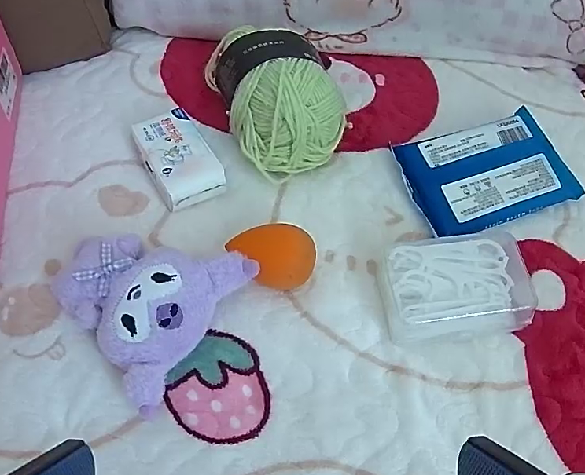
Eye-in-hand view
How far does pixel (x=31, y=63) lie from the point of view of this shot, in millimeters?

About 457 millimeters

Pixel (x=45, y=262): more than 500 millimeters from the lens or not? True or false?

False

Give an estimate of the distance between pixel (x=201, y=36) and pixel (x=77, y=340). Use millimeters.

About 282 millimeters

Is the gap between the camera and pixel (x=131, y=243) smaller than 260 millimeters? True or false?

False

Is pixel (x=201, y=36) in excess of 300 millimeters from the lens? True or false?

True

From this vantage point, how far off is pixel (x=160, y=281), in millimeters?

About 321 millimeters

